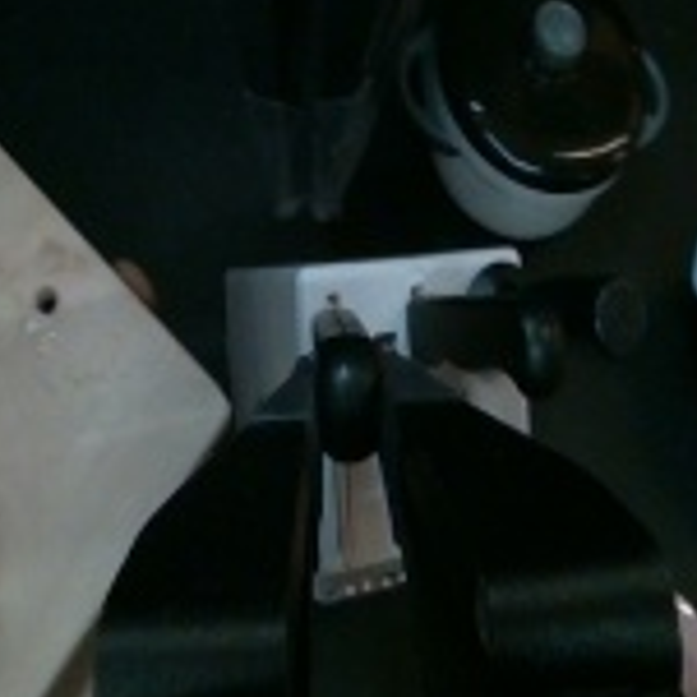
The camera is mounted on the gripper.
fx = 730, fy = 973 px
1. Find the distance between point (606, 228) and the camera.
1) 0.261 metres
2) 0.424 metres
2) 0.424 metres
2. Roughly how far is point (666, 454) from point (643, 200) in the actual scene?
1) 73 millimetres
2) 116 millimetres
2) 116 millimetres
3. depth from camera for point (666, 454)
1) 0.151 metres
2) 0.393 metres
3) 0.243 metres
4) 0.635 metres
2) 0.393 metres
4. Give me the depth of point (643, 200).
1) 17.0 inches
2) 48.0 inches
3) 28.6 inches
1) 17.0 inches
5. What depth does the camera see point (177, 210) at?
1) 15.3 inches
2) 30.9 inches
1) 15.3 inches
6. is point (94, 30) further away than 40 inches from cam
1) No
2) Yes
1) No
